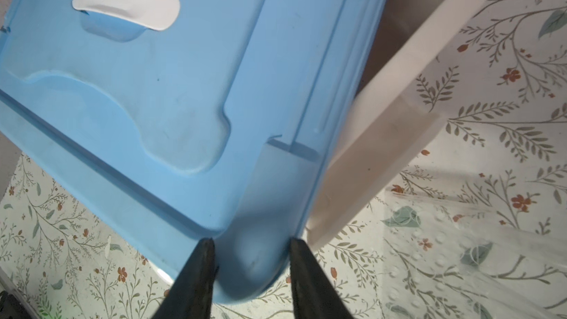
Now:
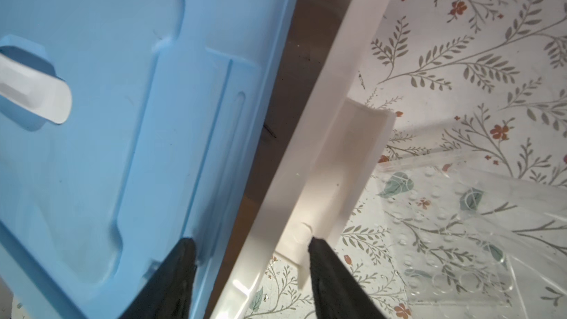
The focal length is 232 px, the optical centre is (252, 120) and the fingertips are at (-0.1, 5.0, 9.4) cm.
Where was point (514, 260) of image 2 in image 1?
out of view
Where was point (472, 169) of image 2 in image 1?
[485, 227]
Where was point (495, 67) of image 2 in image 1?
[533, 141]
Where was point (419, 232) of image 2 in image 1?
[413, 271]
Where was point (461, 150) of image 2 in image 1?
[477, 206]
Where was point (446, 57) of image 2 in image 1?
[487, 115]
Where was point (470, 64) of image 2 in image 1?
[509, 129]
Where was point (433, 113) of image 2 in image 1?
[459, 163]
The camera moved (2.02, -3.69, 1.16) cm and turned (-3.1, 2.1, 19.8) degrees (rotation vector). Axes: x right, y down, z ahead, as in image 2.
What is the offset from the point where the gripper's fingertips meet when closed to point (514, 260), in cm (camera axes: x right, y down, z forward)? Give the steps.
Match in image 1: out of view, so can't triangulate
Depth by eye ≈ 20.0 cm
Right of the camera ≈ 22.7 cm
Down from the camera ≈ 11.3 cm
Offset = (right, down, depth) - fingertips = (22.7, 11.3, 20.0) - (-0.1, 5.0, 9.4) = (22.8, 6.3, 10.6) cm
Between the fingers? no
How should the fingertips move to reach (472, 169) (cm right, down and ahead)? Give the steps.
Match in image 1: (485, 227)
Lens distortion: small, but non-square pixels can throw off triangulation
Depth by eye ≈ 21.2 cm
Right of the camera ≈ 20.2 cm
Down from the camera ≈ 4.2 cm
Offset = (right, down, depth) - fingertips = (20.2, 4.2, 21.2) - (-0.1, 5.0, 9.4) = (20.3, -0.8, 11.8) cm
Between the fingers? no
